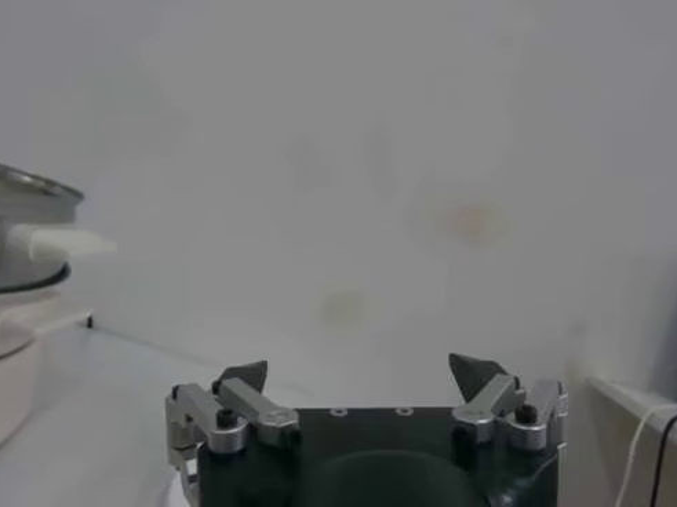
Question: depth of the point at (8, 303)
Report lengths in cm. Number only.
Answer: 32.1

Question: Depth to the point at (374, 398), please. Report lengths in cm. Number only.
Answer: 69.7

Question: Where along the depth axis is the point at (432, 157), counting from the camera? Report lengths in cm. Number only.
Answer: 66.7

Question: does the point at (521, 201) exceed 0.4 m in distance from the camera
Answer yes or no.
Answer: Yes.

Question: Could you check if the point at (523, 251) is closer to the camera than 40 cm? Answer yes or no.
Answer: No.

